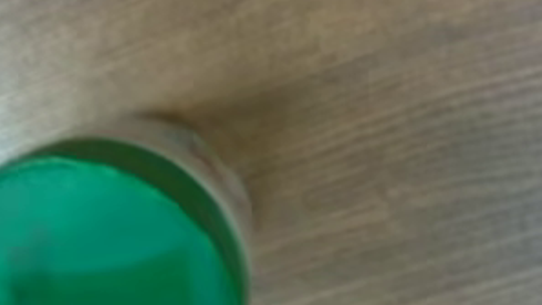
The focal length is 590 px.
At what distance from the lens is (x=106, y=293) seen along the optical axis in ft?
0.30

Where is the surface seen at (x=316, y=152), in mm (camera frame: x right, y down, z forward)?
(13, 0, 188)

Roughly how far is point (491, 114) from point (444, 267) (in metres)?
0.05

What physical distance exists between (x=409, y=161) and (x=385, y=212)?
0.02 m

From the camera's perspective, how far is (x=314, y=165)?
7.41 inches

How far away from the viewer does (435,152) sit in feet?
0.62

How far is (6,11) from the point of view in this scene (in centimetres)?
18.0

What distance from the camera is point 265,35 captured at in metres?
0.18

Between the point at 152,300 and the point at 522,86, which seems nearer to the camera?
the point at 152,300

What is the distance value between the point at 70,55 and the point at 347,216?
101 millimetres

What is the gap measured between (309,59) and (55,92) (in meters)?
0.08

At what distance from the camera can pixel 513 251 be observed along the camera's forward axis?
0.19 meters

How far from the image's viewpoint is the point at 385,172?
18.9 centimetres

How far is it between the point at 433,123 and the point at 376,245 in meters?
0.04

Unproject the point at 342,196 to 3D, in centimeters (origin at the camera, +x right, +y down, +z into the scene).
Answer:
(2.1, 1.4, 19.0)

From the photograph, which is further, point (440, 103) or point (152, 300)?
point (440, 103)

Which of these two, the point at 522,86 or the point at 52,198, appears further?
the point at 522,86

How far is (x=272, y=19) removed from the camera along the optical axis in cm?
18.3

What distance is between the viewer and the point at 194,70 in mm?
184

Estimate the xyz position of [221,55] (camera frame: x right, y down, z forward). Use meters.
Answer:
(-0.016, -0.030, 0.184)

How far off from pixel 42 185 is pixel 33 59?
0.342 ft
